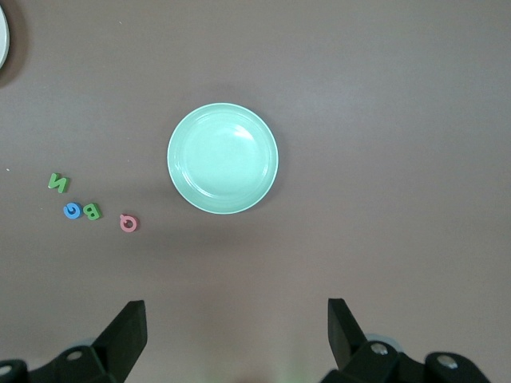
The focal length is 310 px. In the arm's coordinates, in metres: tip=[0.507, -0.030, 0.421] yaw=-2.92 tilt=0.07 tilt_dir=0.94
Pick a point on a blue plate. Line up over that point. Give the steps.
Blue plate: pixel (222, 155)
Where the gripper would land: (260, 190)
Offset right in the image ~ -0.070 m
Offset up in the image ~ 0.064 m
Image right, in the arm's axes = (cos(yaw), sin(yaw)) = (cos(-2.92), sin(-2.92)) = (-0.976, -0.220)
Image up, in the arm's axes = (-sin(yaw), cos(yaw)) = (0.220, -0.976)
Move = offset right * image right + offset up * image up = -0.070 * (-0.976, -0.220) + 0.064 * (0.220, -0.976) = (0.082, -0.047) m
Goal = tip + move = (0.507, -0.030) + (0.082, -0.047) = (0.589, -0.077) m
Distance to move = sqrt(0.082**2 + (-0.047)**2) = 0.095 m
Already lined up (within 0.02 m)? 0.095 >= 0.02, so no
